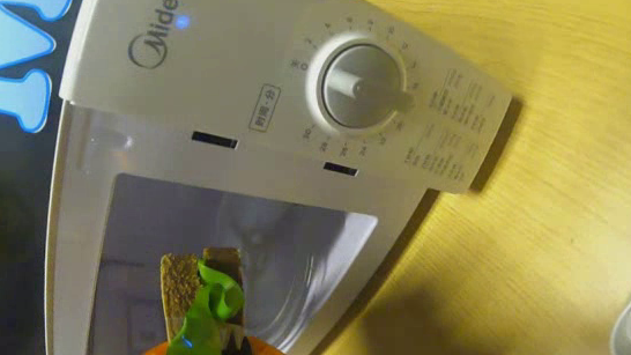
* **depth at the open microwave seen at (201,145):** 15 centimeters
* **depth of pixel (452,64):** 17 centimeters
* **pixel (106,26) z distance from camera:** 10 centimeters
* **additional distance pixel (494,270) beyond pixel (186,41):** 12 centimeters
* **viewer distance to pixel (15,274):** 56 centimeters
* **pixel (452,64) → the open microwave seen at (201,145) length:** 13 centimeters
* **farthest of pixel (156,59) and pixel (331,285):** pixel (331,285)
